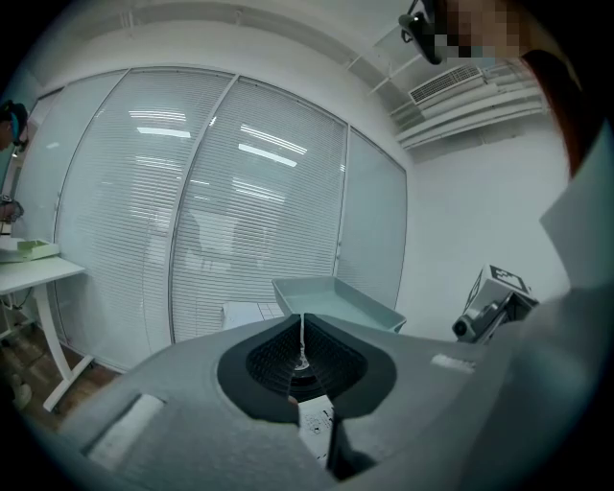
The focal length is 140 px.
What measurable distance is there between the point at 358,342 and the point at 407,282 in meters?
1.831

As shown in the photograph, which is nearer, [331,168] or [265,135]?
[265,135]

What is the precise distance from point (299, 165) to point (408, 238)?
140.4cm

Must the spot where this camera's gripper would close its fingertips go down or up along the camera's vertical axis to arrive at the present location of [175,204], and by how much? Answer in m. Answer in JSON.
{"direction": "up", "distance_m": 0.260}

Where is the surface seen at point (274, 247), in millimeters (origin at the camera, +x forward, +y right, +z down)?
(864, -187, 30)

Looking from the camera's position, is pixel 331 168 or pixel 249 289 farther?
pixel 331 168

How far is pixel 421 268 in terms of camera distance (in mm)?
1348

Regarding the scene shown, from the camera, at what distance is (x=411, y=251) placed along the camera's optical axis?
1.470 m

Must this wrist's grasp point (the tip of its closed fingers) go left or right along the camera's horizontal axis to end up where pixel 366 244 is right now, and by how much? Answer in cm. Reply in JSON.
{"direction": "right", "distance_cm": 51.5}

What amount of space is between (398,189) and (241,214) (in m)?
1.640

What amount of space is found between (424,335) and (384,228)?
124.0 cm

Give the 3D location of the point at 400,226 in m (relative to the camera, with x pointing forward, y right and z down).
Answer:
(1.434, 1.048, -0.180)

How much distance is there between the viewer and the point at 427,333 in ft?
3.631

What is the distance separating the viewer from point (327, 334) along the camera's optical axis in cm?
7.4

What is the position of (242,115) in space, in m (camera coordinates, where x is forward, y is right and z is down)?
(0.742, -0.429, -0.863)

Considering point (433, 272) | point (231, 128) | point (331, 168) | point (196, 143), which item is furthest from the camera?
point (433, 272)

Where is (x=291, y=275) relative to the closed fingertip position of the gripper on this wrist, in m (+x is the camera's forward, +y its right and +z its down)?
(0.795, -0.101, 0.155)

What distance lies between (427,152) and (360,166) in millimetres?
1296

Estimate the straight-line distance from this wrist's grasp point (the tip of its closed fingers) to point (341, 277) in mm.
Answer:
1009

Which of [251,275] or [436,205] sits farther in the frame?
[436,205]

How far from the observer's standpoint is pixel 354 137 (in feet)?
3.782

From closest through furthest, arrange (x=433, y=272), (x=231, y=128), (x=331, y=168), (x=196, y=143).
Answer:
(x=196, y=143)
(x=231, y=128)
(x=331, y=168)
(x=433, y=272)

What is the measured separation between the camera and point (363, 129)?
120.9 centimetres

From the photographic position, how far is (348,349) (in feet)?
0.199

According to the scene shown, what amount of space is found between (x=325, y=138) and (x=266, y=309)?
1.284m

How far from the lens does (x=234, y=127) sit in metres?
0.730

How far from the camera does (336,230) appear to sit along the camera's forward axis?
3.446 feet
